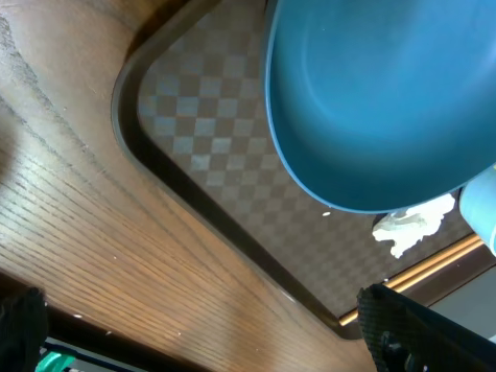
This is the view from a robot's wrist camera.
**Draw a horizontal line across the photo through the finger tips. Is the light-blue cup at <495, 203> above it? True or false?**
true

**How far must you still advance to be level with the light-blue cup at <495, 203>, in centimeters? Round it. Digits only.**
15

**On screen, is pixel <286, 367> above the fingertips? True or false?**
false

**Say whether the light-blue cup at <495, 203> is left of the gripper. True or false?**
false

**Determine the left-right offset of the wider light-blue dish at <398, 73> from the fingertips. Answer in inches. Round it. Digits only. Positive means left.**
-5

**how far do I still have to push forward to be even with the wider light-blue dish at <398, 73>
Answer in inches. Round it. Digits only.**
6

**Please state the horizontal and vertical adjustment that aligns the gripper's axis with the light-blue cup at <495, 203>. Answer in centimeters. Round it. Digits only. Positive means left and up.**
(-22, -5)

